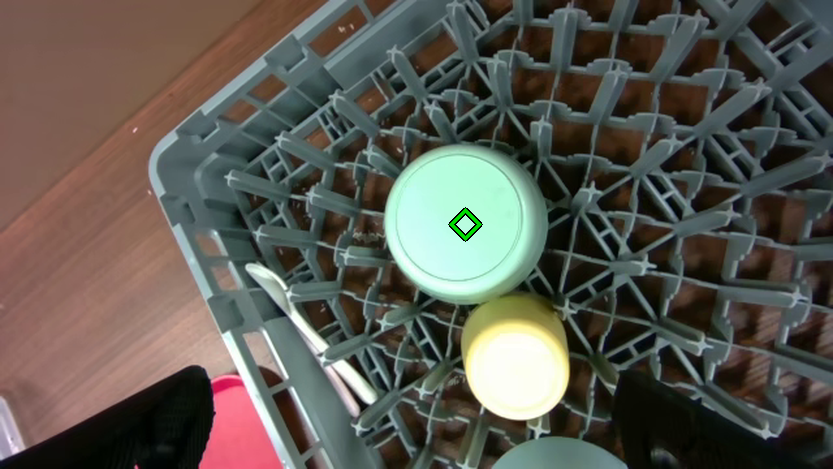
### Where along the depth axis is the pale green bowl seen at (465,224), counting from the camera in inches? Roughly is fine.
11

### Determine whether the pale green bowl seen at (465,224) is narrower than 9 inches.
yes

